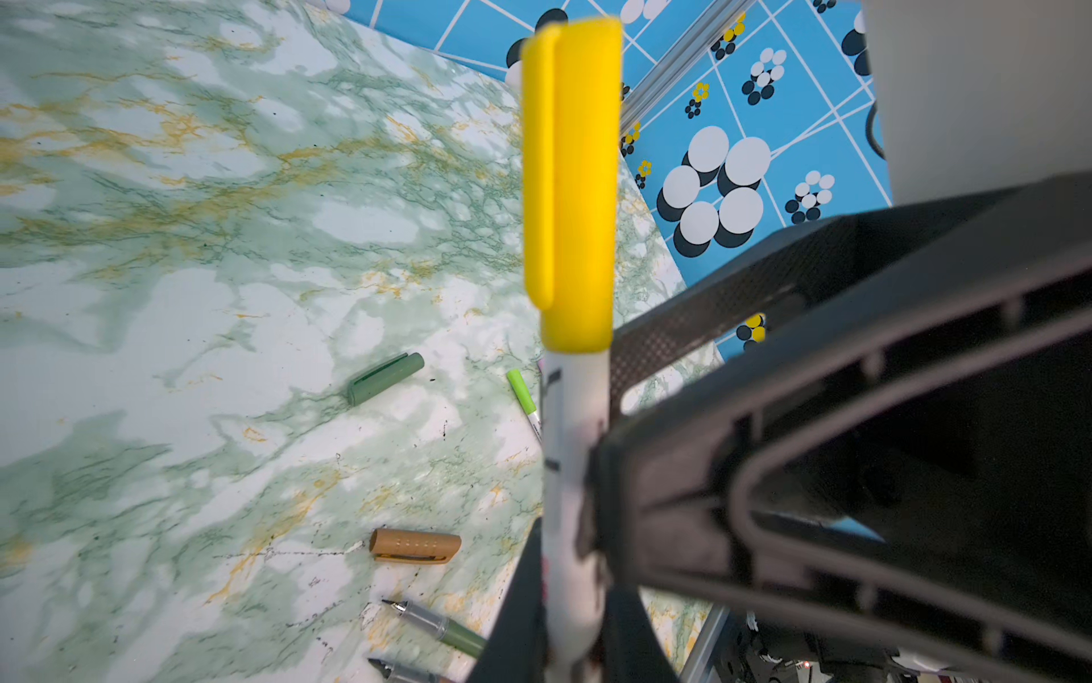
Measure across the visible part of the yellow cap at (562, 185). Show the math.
Real size ≈ 1.2 cm
Opposite edges: (524, 185), (616, 185)
Size in the image = 616 − 524 = 92 px
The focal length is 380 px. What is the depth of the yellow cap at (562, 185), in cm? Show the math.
Depth = focal length × real size / size in the image = 380 × 1.2 / 92 = 5.0 cm
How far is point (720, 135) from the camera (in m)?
0.721
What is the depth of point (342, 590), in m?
0.221
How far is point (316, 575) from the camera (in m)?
0.216
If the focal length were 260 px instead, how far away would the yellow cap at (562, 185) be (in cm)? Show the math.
Depth = focal length × real size / size in the image = 260 × 1.2 / 92 = 3.4 cm
